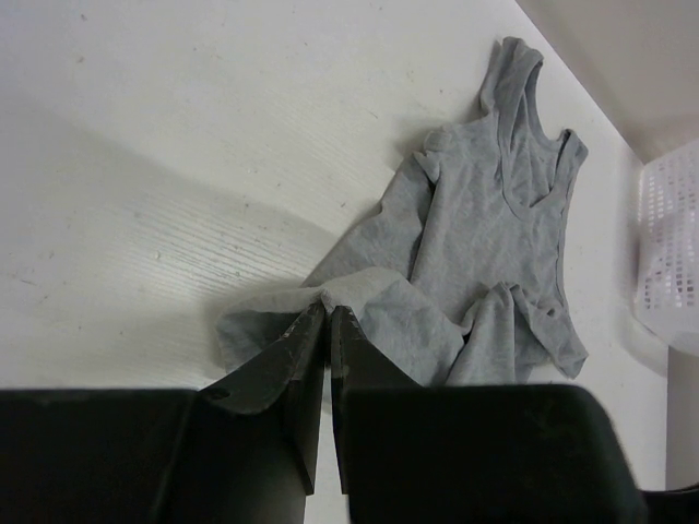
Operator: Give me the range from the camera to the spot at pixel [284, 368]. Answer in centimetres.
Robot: Estimated at 8.9 centimetres.
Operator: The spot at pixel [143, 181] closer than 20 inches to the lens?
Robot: yes
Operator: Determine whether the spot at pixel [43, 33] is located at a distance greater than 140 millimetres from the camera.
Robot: yes
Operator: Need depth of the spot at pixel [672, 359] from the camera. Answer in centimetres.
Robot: 72.4 centimetres or so.
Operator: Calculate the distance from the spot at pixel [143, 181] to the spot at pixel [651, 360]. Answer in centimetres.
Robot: It comes to 76.9 centimetres.
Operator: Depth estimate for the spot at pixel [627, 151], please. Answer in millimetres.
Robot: Somewhere near 686 millimetres.
